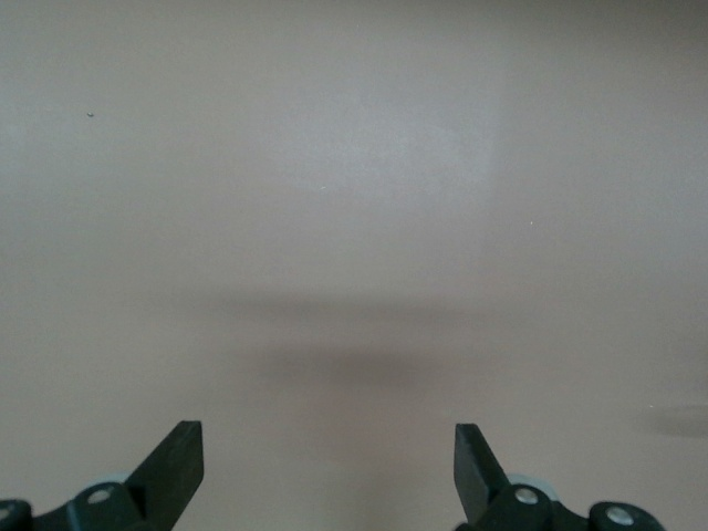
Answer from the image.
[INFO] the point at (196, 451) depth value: 15.2 cm
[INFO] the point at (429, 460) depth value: 60.2 cm
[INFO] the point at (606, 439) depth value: 59.5 cm
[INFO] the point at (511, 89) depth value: 53.3 cm
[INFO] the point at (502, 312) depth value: 57.2 cm
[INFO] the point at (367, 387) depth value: 58.8 cm
